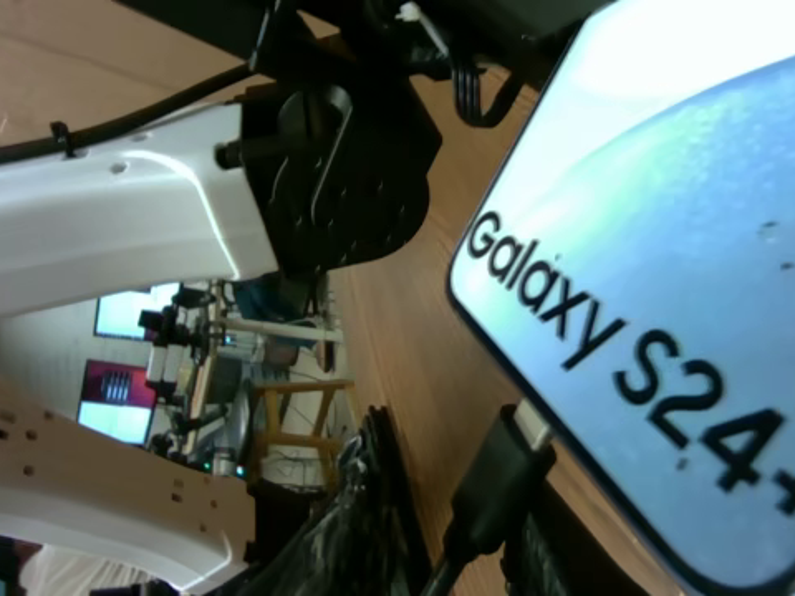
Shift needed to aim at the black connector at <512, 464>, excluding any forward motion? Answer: right 0.9 centimetres / up 1.3 centimetres
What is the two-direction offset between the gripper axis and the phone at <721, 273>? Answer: right 2.7 centimetres / up 5.1 centimetres
